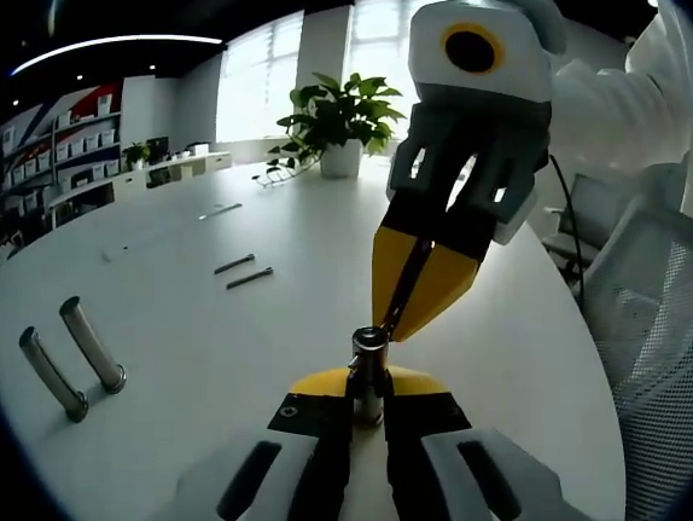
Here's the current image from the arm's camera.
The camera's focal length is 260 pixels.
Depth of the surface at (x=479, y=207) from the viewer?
Around 10.1 cm.
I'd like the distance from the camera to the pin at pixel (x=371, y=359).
Around 9.0 cm.
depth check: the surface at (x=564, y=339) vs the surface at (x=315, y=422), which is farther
The surface at (x=564, y=339).
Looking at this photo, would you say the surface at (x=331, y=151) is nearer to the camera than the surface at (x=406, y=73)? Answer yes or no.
Yes.
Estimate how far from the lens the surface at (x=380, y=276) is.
Around 11.4 cm.
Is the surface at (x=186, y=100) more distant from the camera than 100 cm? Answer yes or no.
Yes.
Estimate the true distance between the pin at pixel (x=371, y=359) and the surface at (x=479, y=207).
Around 7.9 cm.
